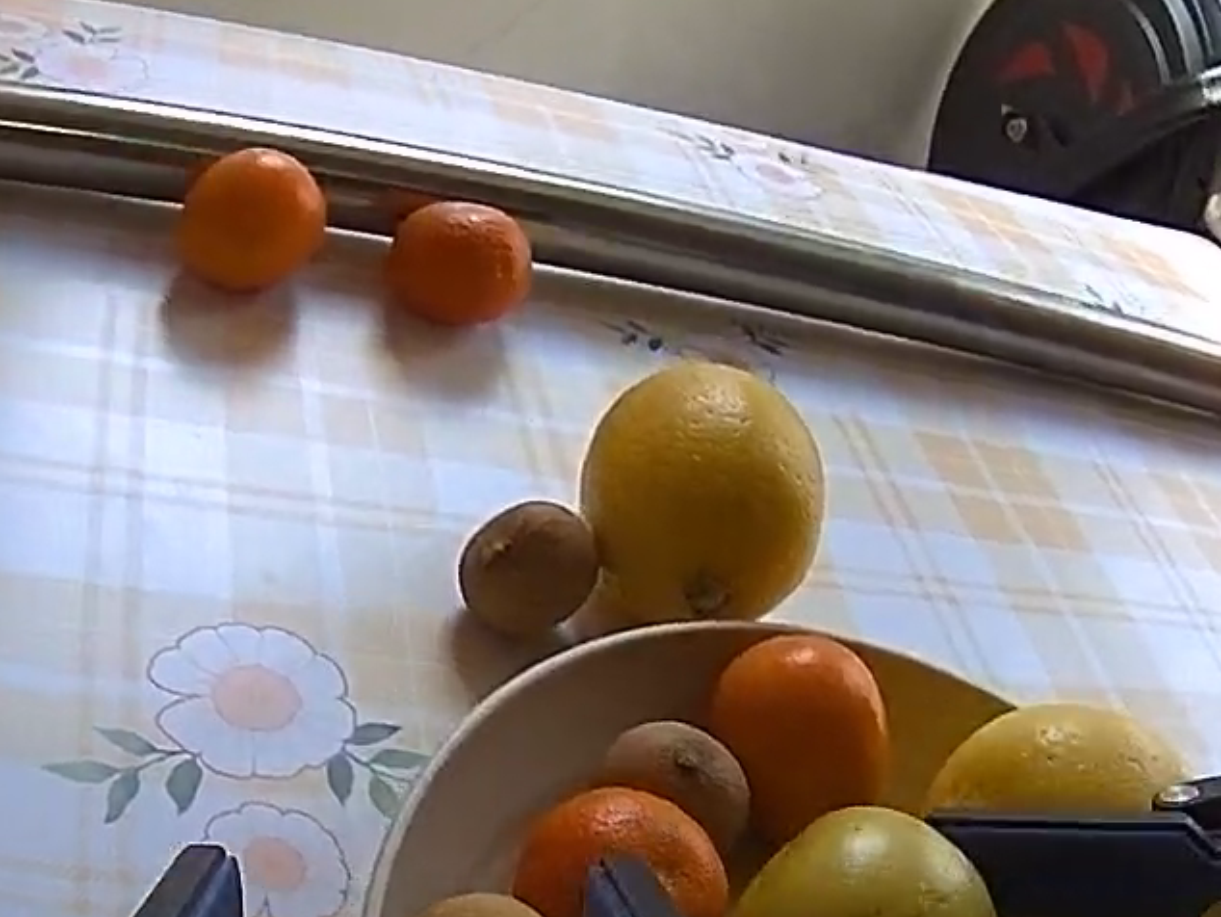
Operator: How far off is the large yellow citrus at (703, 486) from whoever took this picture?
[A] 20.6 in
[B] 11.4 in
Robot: [B]
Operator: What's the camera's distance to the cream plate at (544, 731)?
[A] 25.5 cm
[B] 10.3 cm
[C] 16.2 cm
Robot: [A]
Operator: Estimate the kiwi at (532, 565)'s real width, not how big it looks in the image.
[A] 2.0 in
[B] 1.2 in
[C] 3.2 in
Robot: [B]
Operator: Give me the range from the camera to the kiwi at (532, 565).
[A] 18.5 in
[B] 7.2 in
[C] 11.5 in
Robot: [C]
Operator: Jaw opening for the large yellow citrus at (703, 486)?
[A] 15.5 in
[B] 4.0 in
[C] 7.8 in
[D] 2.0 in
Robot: [D]
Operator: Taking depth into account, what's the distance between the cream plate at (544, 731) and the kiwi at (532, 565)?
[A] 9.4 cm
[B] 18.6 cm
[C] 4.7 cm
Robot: [C]
